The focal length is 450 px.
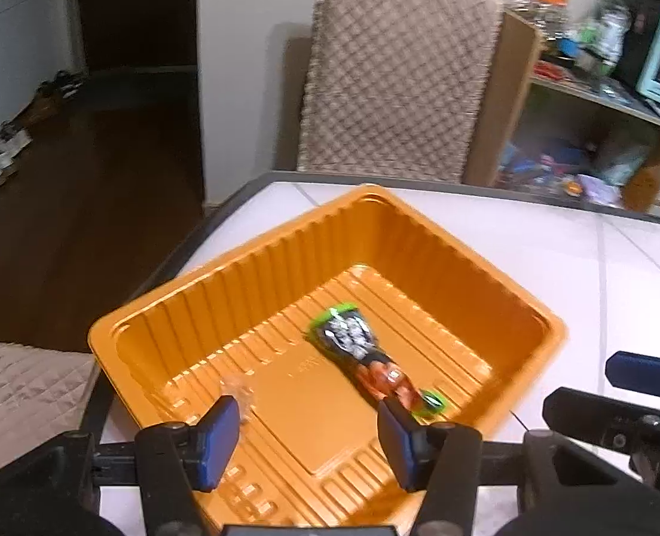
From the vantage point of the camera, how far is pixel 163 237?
148.1 cm

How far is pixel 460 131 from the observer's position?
107.6 cm

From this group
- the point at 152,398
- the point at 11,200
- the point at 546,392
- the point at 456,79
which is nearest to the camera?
the point at 152,398

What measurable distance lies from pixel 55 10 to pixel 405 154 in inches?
96.28

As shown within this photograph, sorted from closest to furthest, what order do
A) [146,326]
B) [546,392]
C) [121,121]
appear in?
[146,326]
[546,392]
[121,121]

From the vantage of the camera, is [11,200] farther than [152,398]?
Yes

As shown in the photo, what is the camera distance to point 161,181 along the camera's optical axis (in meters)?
1.708

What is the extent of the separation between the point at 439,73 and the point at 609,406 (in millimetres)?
1007

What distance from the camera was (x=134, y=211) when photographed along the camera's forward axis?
5.151ft

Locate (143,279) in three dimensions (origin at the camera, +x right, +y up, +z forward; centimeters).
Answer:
(-59.4, -3.3, 133.8)

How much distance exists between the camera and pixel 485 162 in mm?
1046

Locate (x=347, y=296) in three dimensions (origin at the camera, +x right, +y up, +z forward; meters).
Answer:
(0.015, -0.025, 0.385)

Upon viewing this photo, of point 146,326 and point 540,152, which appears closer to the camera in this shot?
point 146,326

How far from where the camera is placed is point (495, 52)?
93.6 cm

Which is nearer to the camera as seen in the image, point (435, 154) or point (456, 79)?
point (456, 79)

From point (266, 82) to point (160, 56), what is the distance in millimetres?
1711

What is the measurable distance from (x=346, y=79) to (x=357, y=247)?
72.1 centimetres

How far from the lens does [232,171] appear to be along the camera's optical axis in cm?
146.3

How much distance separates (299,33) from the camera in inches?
44.46

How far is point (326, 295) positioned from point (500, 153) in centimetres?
78.1

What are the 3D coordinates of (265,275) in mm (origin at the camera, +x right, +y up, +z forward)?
(-49, -5, 336)

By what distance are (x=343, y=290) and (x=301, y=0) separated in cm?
100.3

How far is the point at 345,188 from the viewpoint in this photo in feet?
1.674
